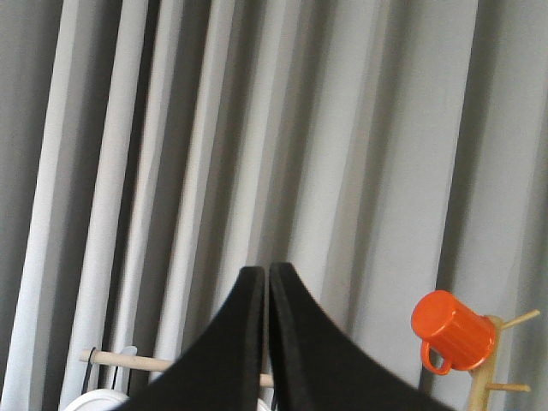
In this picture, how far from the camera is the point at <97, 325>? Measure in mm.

Somewhere near 613 mm.

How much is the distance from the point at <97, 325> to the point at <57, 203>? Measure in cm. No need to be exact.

Best guess: 18 cm.

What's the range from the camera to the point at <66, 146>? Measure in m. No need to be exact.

Estimated at 0.60 m.

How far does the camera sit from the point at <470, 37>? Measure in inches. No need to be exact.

Looks like 25 in.

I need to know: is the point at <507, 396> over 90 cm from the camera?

no

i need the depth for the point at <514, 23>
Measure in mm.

Estimated at 645 mm.

